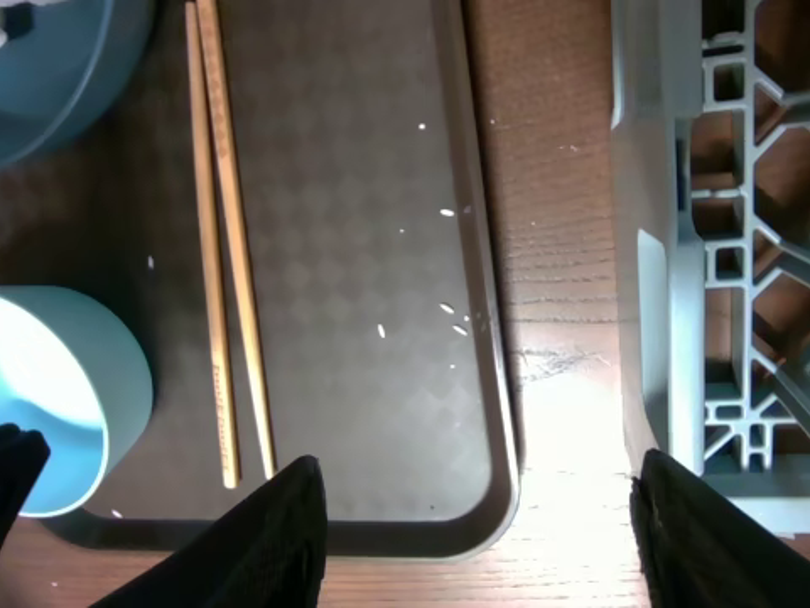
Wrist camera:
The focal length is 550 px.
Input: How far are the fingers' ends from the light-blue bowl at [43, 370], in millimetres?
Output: 317
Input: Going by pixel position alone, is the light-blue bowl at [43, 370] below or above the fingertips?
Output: above
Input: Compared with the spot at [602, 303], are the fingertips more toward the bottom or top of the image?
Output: bottom
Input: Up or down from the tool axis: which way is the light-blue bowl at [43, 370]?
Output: down
